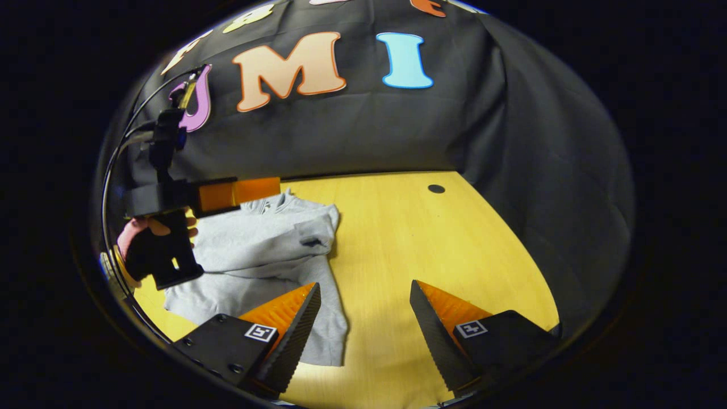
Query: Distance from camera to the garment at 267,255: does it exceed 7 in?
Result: yes
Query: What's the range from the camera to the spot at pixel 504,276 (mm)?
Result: about 252 mm
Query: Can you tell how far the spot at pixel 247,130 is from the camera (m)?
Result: about 0.499 m
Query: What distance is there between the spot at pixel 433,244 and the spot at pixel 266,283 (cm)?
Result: about 34.0 cm
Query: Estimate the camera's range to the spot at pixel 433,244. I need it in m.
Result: about 0.348 m
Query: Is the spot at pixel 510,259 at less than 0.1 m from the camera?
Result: no
